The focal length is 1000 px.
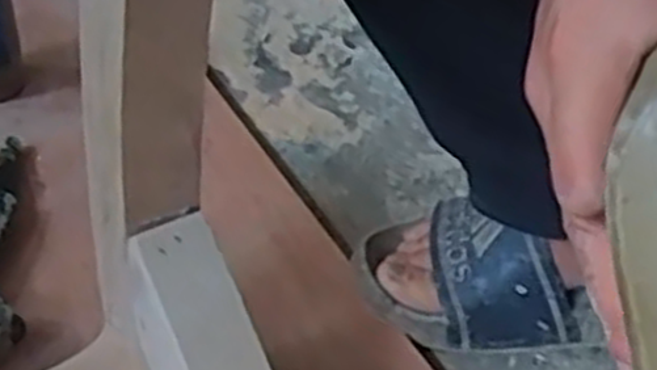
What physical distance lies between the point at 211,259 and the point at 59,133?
304 millimetres

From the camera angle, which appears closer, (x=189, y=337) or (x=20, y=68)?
(x=189, y=337)

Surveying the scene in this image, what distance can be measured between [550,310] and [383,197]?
160mm

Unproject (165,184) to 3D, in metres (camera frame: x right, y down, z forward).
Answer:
(-0.074, 0.000, 0.448)

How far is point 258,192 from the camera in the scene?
0.675m

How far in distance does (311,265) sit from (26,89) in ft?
0.866

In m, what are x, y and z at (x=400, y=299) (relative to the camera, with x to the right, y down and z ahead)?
(0.043, 0.068, 0.602)

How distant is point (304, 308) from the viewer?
0.613 m

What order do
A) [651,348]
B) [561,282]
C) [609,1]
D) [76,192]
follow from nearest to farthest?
[651,348] → [609,1] → [561,282] → [76,192]

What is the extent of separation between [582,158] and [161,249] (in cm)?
23.2

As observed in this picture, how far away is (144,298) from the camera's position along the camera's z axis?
456mm

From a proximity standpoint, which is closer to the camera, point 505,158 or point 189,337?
point 189,337

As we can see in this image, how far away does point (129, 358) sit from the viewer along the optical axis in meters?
0.480

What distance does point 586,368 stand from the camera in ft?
1.990

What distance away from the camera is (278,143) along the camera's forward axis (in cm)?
74.8

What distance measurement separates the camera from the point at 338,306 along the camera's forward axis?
2.047 feet

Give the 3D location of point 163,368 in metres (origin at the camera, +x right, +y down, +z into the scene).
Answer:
(-0.078, 0.086, 0.466)

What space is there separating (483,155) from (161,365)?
0.649ft

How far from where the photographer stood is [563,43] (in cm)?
28.4

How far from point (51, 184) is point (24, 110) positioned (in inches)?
3.22

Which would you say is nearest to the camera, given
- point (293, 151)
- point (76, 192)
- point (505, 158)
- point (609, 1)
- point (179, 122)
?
point (609, 1)

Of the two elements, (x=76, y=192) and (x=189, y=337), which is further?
(x=76, y=192)

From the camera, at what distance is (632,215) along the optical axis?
227mm
